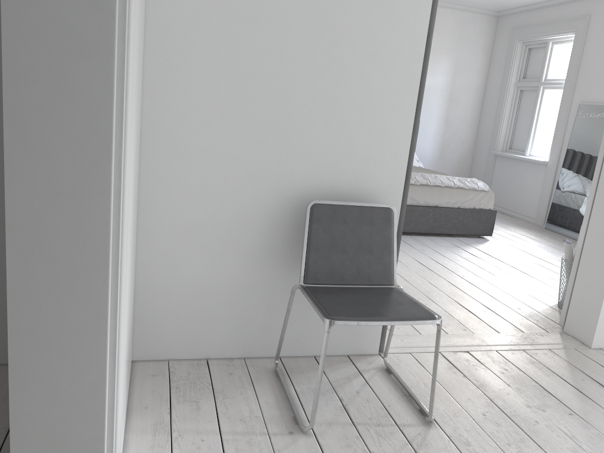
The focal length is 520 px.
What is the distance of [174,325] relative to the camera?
235 cm

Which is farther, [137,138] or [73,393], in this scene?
[137,138]

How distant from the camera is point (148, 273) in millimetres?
2260

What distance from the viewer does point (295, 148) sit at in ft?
7.51

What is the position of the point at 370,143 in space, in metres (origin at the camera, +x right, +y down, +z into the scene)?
(0.31, -0.37, 2.37)

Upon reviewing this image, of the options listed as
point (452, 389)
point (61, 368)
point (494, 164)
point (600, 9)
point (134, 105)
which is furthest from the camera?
point (494, 164)

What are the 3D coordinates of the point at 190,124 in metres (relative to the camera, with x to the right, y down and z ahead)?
(-0.46, -0.41, 2.15)

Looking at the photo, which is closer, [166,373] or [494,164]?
[166,373]

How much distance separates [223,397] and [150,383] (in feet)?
1.05

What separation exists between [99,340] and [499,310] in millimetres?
2896

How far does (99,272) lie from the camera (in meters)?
1.19

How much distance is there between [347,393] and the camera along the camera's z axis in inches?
89.2

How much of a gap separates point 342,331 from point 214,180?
977 millimetres

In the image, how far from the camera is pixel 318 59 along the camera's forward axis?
7.29ft

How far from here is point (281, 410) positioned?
209 centimetres

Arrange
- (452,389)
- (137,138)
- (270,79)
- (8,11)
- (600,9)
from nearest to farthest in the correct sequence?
(8,11), (137,138), (270,79), (452,389), (600,9)

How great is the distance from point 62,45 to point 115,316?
0.61m

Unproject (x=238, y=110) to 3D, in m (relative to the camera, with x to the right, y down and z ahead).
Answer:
(-0.27, -0.48, 2.19)

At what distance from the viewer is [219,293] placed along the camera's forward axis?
2366mm

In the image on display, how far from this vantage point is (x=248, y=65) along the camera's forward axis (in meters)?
2.15

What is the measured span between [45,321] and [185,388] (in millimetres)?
1086

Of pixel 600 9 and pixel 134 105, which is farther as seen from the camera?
pixel 600 9

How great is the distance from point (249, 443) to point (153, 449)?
0.33m
